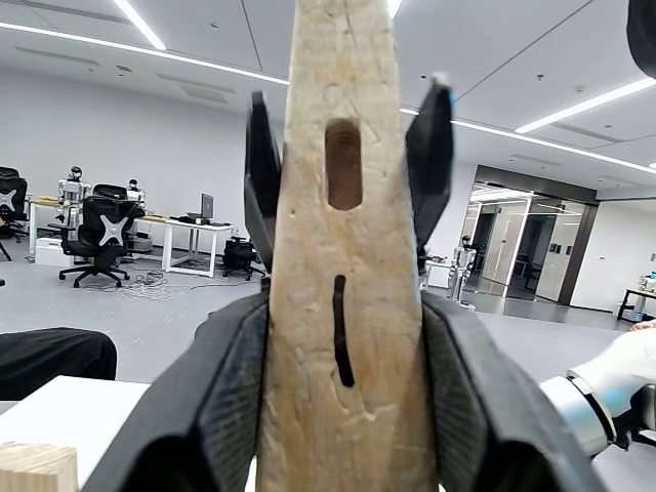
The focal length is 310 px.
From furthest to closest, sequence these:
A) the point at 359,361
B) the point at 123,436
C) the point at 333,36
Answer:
1. the point at 333,36
2. the point at 359,361
3. the point at 123,436

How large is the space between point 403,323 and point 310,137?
6.3cm

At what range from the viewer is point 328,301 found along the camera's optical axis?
3.17 inches

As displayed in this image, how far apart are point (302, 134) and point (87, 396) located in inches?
26.22

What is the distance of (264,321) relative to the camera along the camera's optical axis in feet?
0.265

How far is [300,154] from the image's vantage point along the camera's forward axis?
3.72 inches

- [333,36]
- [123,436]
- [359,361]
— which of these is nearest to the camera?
[123,436]

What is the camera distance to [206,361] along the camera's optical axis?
0.063 m

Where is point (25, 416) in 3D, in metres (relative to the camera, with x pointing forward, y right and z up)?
(0.468, -0.481, -0.226)

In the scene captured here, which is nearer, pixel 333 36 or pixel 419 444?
pixel 419 444

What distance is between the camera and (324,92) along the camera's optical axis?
0.332 ft

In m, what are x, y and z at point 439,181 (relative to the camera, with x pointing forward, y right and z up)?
(0.089, 0.029, 0.025)

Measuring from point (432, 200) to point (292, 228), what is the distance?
0.135 ft

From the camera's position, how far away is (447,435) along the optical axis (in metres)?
0.067

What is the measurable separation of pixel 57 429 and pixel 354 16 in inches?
25.20

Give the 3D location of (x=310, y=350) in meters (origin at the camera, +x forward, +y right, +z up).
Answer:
(0.077, -0.007, -0.020)

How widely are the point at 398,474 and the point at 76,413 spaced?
63.6 centimetres

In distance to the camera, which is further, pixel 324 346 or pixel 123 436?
pixel 324 346

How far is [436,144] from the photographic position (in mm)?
91

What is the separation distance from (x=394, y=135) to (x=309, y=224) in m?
0.039

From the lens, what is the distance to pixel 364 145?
0.094 metres

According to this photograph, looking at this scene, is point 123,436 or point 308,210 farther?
point 308,210

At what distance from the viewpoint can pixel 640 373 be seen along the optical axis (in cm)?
26.0
